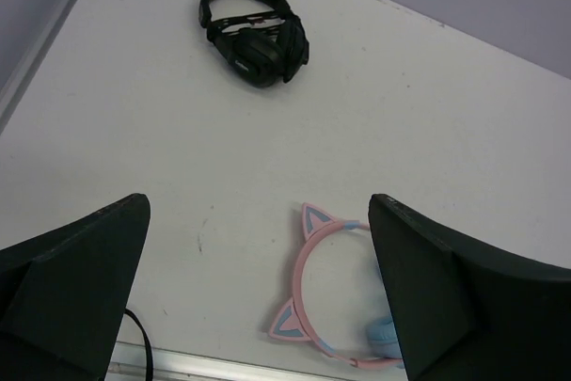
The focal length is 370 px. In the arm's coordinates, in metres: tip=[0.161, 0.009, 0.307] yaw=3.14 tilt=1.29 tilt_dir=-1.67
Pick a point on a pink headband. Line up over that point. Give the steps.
Pink headband: pixel (292, 326)
Going straight down, the gripper lands at: (183, 272)
Gap right in the picture ~ 0.132 m
Gap up in the picture ~ -0.062 m
Picture right, in the arm's axes = (cos(yaw), sin(yaw)) = (cos(3.14), sin(3.14)) = (-1.000, 0.002)
Picture up, in the arm's axes = (-sin(yaw), cos(yaw)) = (-0.002, -1.000)
Move = gap right * picture right + gap up * picture up = 0.132 * (-1.000, 0.002) + (-0.062) * (-0.002, -1.000) = (-0.132, 0.062) m
Target = tip + move = (0.161, 0.009) + (-0.132, 0.062) = (0.029, 0.071) m
Distance to move = sqrt((-0.132)**2 + 0.062**2) = 0.146 m
Already lined up (within 0.02 m)? 0.146 >= 0.02, so no
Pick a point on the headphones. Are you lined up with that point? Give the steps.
Headphones: pixel (266, 54)
Going straight down, the gripper lands at: (183, 272)
Gap right in the picture ~ 0.083 m
Gap up in the picture ~ 0.287 m
Picture right, in the arm's axes = (cos(yaw), sin(yaw)) = (cos(3.14), sin(3.14)) = (-1.000, 0.002)
Picture up, in the arm's axes = (-sin(yaw), cos(yaw)) = (-0.002, -1.000)
Move = gap right * picture right + gap up * picture up = 0.083 * (-1.000, 0.002) + 0.287 * (-0.002, -1.000) = (-0.084, -0.287) m
Target = tip + move = (0.161, 0.009) + (-0.084, -0.287) = (0.077, -0.278) m
Distance to move = sqrt((-0.084)**2 + (-0.287)**2) = 0.299 m
Lined up (within 0.02 m)? 0.299 >= 0.02, so no
